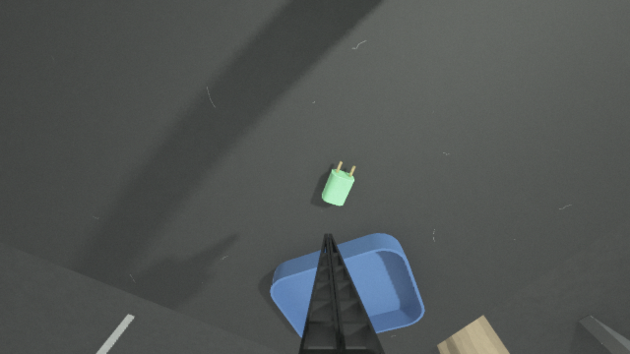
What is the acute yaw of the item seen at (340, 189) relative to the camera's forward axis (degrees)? 16 degrees
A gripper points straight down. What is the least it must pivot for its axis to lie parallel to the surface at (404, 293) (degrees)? 90 degrees
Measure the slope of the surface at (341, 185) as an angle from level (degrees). 0 degrees
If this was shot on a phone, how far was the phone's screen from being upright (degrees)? 65 degrees
